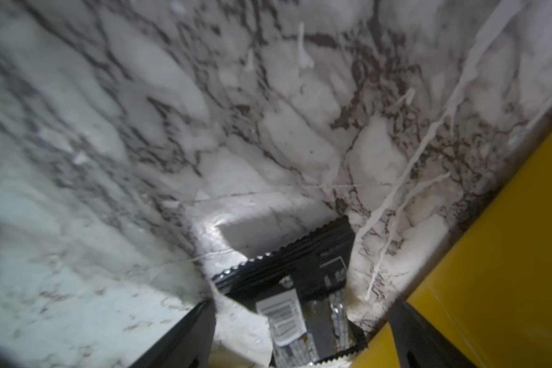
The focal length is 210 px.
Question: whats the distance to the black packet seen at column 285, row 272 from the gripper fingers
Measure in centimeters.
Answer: Roughly 3.2 centimeters.

